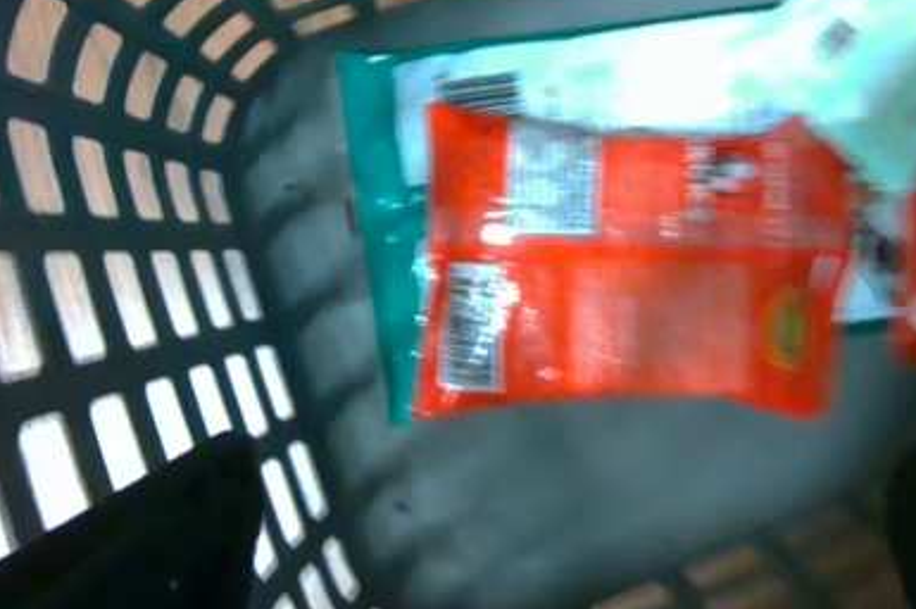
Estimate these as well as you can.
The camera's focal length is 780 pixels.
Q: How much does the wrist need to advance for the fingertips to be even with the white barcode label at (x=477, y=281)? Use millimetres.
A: 151 mm
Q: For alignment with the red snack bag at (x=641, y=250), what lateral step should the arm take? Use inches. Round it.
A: right by 1 in
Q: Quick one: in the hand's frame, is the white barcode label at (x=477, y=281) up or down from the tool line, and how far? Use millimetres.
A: down by 66 mm
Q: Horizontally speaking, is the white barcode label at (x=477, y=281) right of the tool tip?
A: no
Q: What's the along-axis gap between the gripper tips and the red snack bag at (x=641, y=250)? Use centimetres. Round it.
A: 16 cm
